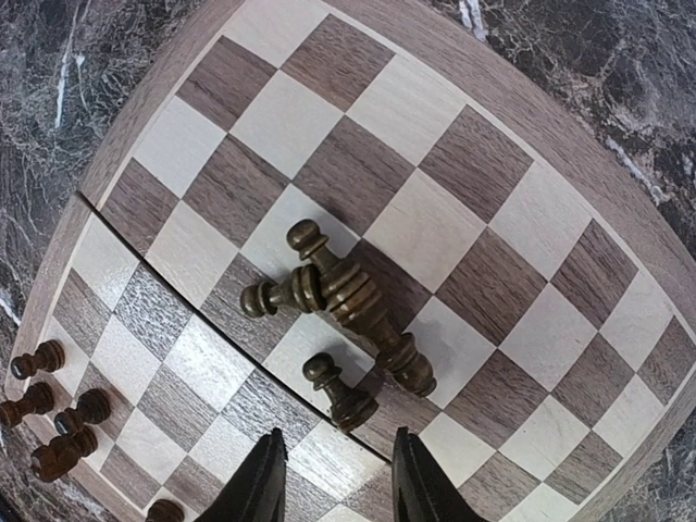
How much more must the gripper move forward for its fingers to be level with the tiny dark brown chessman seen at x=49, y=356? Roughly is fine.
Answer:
4 cm
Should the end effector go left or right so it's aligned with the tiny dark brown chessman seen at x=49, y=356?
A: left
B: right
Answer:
A
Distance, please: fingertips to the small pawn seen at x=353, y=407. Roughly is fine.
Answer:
2 cm
